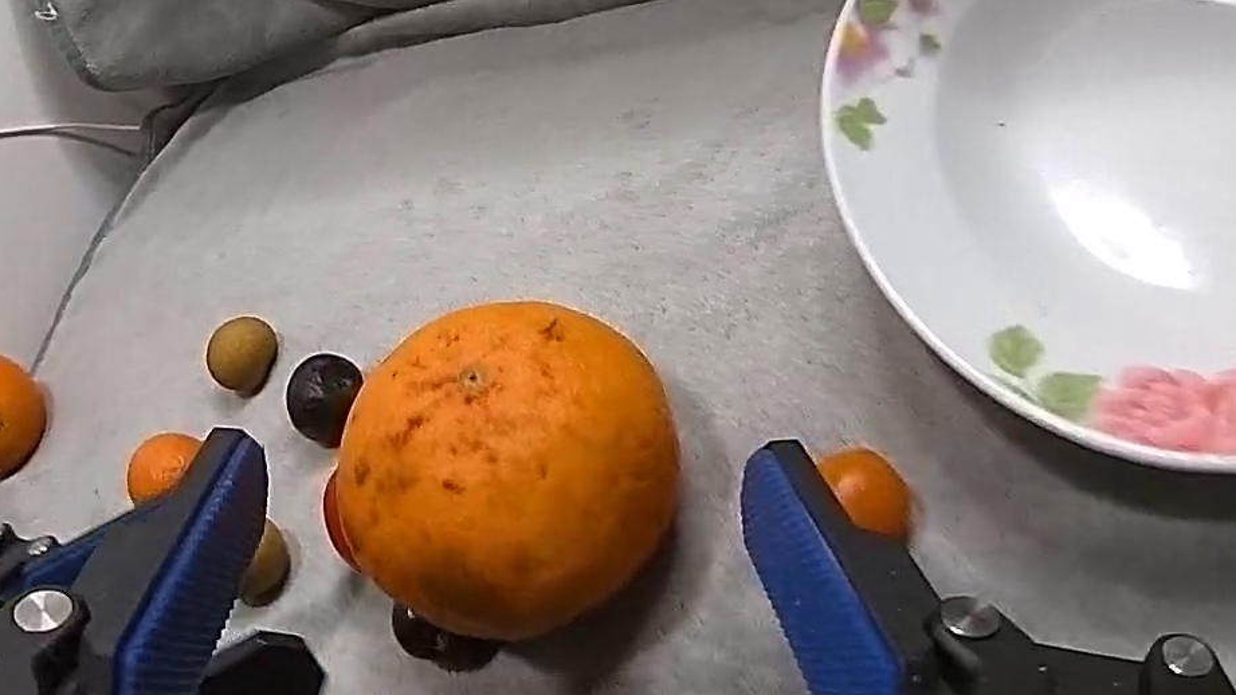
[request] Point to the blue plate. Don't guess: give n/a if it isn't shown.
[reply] n/a
[request] Before I do anything, I need to know how wide the large orange is. No need to be exact. Tell me briefly. Don't guess: give n/a if it isn't shown.
[reply] About 72 mm.
